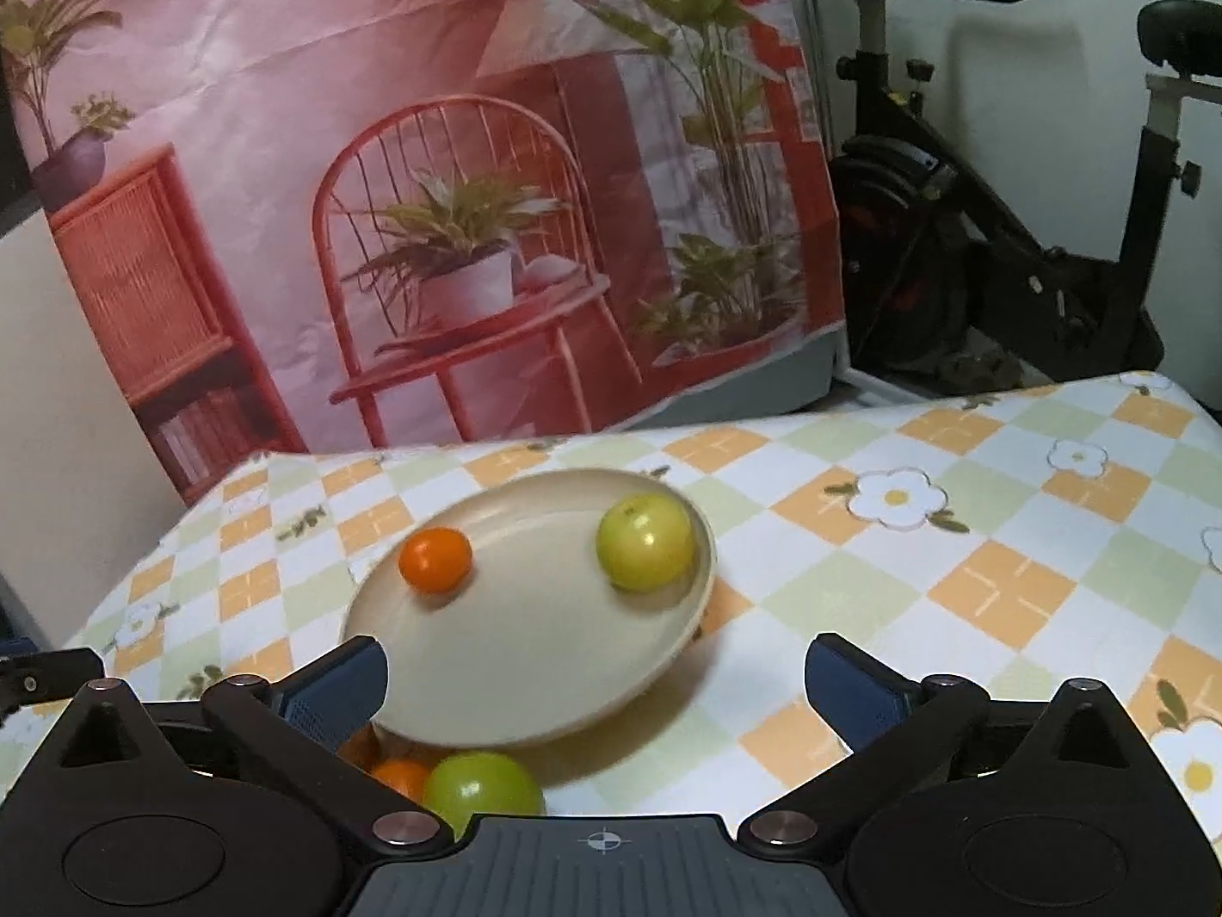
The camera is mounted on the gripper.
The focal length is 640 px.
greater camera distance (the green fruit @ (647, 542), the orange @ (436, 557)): orange
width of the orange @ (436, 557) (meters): 0.042
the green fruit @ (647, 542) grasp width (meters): 0.048
